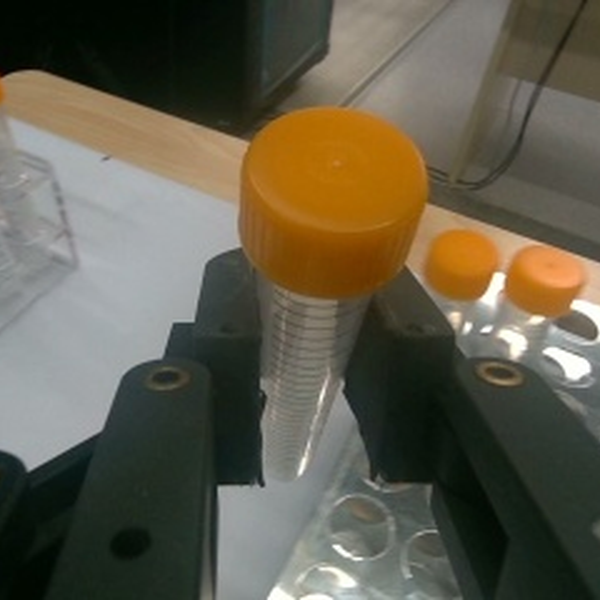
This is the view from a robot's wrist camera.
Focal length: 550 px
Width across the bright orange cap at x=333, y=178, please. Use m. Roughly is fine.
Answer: 0.02 metres
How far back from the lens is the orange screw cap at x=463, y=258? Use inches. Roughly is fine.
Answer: 6 inches
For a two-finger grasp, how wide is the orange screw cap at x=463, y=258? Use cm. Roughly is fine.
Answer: 2 centimetres
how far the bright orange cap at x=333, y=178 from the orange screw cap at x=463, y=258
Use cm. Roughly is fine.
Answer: 12 centimetres
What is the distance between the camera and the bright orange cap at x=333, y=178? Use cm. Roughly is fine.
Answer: 5 centimetres
